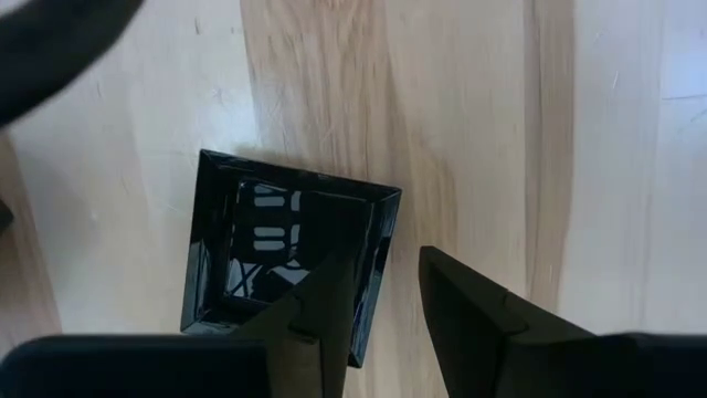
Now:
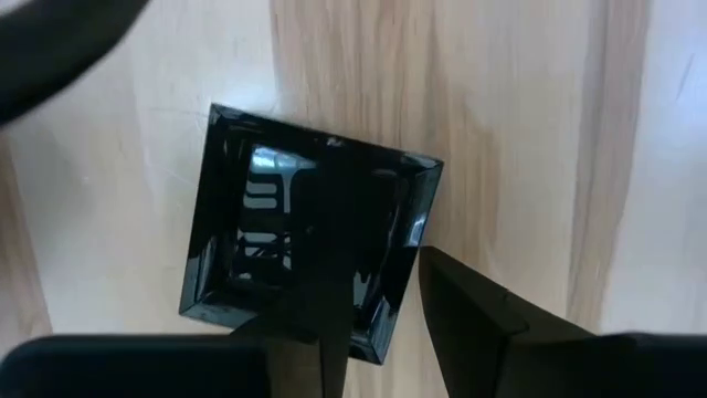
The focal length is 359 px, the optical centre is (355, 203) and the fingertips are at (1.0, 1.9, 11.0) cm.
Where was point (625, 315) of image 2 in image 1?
[577, 313]
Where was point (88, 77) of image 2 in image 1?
[89, 122]
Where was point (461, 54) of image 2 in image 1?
[415, 94]
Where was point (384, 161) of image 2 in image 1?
[353, 190]
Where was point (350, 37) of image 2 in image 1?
[318, 81]
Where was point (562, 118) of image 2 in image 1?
[508, 143]
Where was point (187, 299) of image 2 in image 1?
[187, 317]
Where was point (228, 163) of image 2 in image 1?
[217, 197]
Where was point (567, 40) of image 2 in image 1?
[506, 78]
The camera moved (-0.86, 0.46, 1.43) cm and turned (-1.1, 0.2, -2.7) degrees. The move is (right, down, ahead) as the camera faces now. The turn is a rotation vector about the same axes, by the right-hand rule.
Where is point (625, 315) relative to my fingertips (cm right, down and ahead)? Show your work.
In image 1: (577, 313)
Lens distortion: small
Without the rotation = (577, 313) rotated by (1.1, -0.2, 2.7) degrees = (569, 315)
Parallax in x = 569 − 625 = -56 px
Pixels from centre = 569 − 355 = 214 px
Depth = (focal length × move right − pixels from centre × move ahead) / parallax = (359 × (-0.86) − 214 × 1.43) / (-56) = (-308.74 − 306.02) / (-56) = -614.76 / (-56) = 11.0 cm
Right of the camera = (x − centre x) × depth / focal length = (625 − 355) × 11.0 / 359 = 8.3 cm
Down from the camera = (y − centre y) × depth / focal length = (315 − 203) × 11.0 / 359 = 3.4 cm
Offset = (right, down, depth) − fingertips = (8.3, 3.4, 11.0) − (1.0, 1.9, 11.0) = (7.3, 1.5, 0.0) cm
Between the fingers? no
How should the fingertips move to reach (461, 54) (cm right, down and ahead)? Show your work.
In image 1: (415, 94)
Lens distortion: small
Without the rotation = (415, 94) rotated by (1.1, -0.2, 2.7) degrees = (419, 89)
Parallax in x = 419 − 461 = -42 px
Pixels from centre = 419 − 355 = 64 px
Depth = (focal length × move right − pixels from centre × move ahead) / parallax = (359 × (-0.86) − 64 × 1.43) / (-42) = (-308.74 − 91.52) / (-42) = -400.26 / (-42) = 9.5 cm
Right of the camera = (x − centre x) × depth / focal length = (461 − 355) × 9.5 / 359 = 2.8 cm
Down from the camera = (y − centre y) × depth / focal length = (54 − 203) × 9.5 / 359 = -3.9 cm
Offset = (right, down, depth) − fingertips = (2.8, -3.9, 9.5) − (1.0, 1.9, 11.0) = (1.8, -5.8, -1.5) cm
Between the fingers? no
